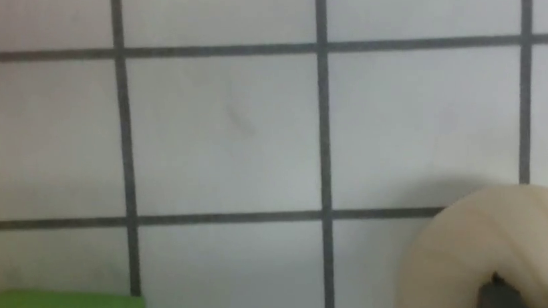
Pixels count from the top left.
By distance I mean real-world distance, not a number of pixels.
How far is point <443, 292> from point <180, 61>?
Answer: 81 millimeters.
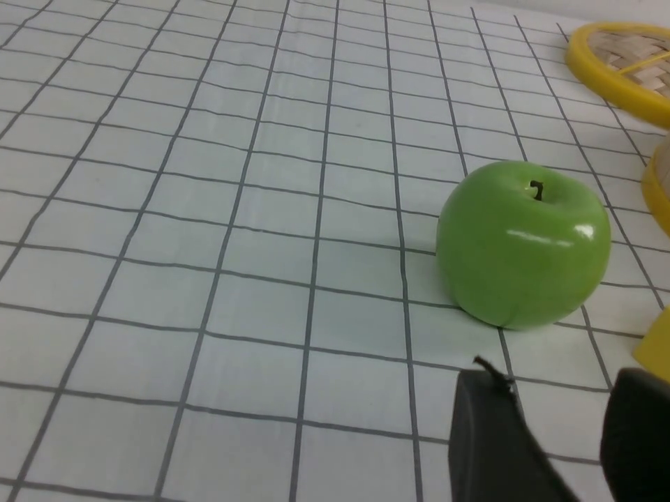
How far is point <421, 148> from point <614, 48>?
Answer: 279 millimeters.
